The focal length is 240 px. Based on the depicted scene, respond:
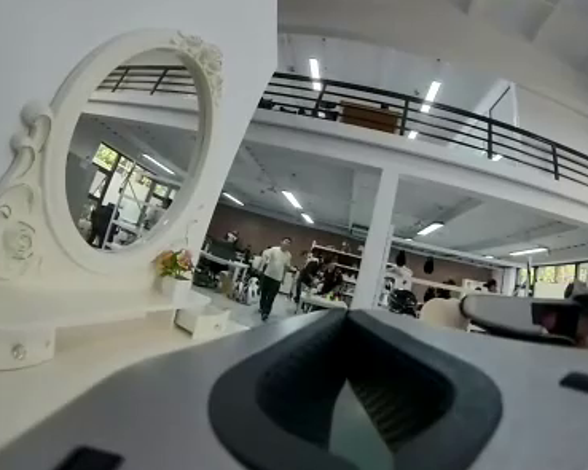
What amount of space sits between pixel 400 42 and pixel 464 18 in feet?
4.737

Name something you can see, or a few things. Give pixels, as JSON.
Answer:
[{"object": "mirror", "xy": [133, 166]}]

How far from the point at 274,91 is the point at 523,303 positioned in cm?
395.8

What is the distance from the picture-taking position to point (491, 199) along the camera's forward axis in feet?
8.019

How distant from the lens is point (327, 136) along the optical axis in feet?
9.285

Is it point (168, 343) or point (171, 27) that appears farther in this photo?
point (168, 343)

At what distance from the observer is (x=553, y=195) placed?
213.2 centimetres

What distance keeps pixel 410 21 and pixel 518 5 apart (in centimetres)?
208.4

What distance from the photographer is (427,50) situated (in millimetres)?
2847

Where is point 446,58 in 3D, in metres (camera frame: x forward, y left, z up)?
(2.789, -2.515, 2.975)

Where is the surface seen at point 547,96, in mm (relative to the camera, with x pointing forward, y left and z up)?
(2345, -4578, 2396)

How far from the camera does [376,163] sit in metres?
2.674

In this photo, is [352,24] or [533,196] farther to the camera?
[352,24]

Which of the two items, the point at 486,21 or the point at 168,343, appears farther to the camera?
the point at 486,21

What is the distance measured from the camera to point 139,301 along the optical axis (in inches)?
24.88

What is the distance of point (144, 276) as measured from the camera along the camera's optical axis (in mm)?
703

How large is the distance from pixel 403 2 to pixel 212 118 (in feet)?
15.397

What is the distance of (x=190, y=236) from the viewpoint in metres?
0.882
